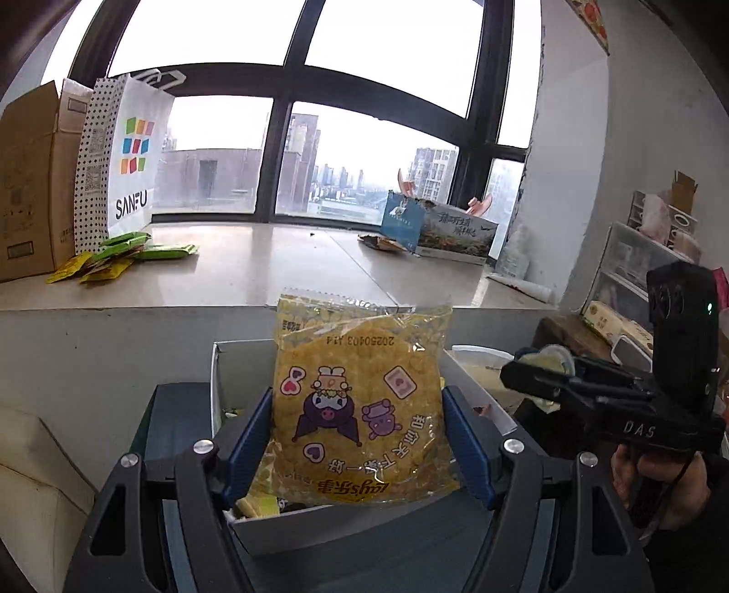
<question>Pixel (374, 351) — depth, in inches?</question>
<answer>4.6 inches</answer>
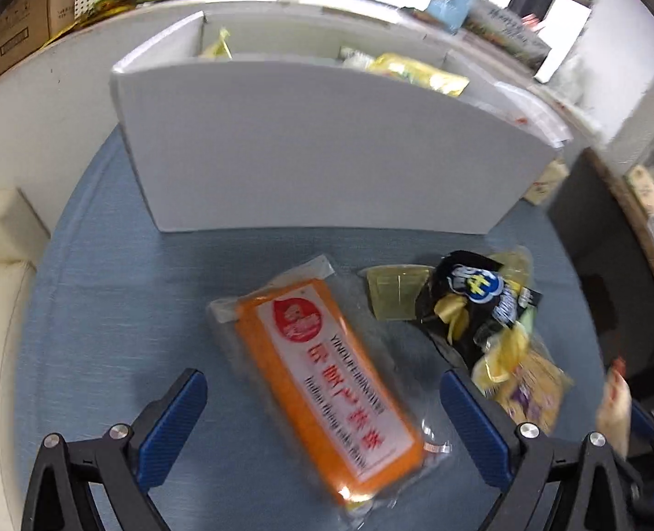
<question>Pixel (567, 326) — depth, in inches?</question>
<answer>8.5 inches</answer>
